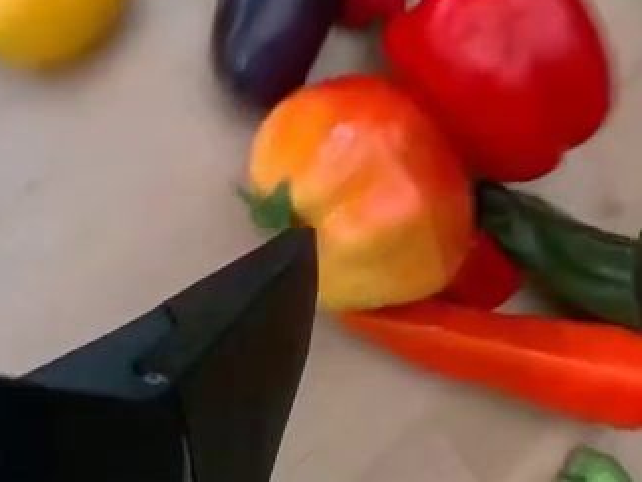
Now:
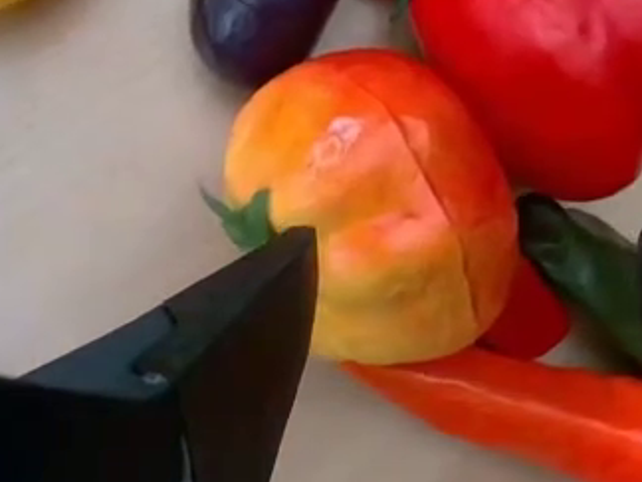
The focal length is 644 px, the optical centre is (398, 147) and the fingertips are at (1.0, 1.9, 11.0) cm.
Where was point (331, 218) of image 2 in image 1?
[335, 199]
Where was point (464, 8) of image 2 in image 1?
[422, 42]
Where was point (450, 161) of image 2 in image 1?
[419, 155]
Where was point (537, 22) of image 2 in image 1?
[477, 51]
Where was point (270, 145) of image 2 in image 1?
[286, 149]
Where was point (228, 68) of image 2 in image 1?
[246, 93]
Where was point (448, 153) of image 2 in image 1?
[417, 150]
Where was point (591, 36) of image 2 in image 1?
[517, 59]
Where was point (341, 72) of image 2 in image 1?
[335, 92]
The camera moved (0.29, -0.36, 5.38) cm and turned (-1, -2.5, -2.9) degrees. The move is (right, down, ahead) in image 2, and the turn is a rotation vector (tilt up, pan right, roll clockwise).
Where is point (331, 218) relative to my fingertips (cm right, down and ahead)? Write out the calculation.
Same point in image 1: (335, 199)
Lens distortion: small
Corrected for the turn = (335, 199) rotated by (1, 2.5, 2.9) degrees = (361, 185)
Parallax in y = 185 - 218 = -33 px
Pixels from centre = 185 - 147 = 38 px
Depth = (focal length * move down - pixels from centre * move ahead) / parallax = (644 * (-0.36) - 38 * 5.38) / (-33) = (-231.84 - 204.44) / (-33) = -436.28 / (-33) = 13.2 cm
Right of the camera = (x - centre x) * depth / focal length = (331 - 398) * 13.2 / 644 = -1.4 cm
Down from the camera = (y - centre y) * depth / focal length = (218 - 147) * 13.2 / 644 = 1.5 cm
Offset = (right, down, depth) - fingertips = (-1.4, 1.5, 13.2) - (1.0, 1.9, 11.0) = (-2.4, -0.4, 2.2) cm
If I closed now, would that point be between the fingertips? no
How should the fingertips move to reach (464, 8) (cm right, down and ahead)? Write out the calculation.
Same point in image 1: (422, 42)
Lens distortion: small
Corrected for the turn = (422, 42) rotated by (1, 2.5, 2.9) degrees = (456, 32)
Parallax in y = 32 - 8 = 24 px
Pixels from centre = 32 - 147 = -115 px
Depth = (focal length * move down - pixels from centre * move ahead) / parallax = (644 * (-0.36) - (-115) * 5.38) / 24 = (-231.84 - (-618.7)) / 24 = 386.86 / 24 = 16.1 cm
Right of the camera = (x - centre x) * depth / focal length = (464 - 398) * 16.1 / 644 = 1.7 cm
Down from the camera = (y - centre y) * depth / focal length = (8 - 147) * 16.1 / 644 = -3.5 cm
Offset = (right, down, depth) - fingertips = (1.7, -3.5, 16.1) - (1.0, 1.9, 11.0) = (0.7, -5.4, 5.1) cm
If I closed now, would that point be between the fingertips? no
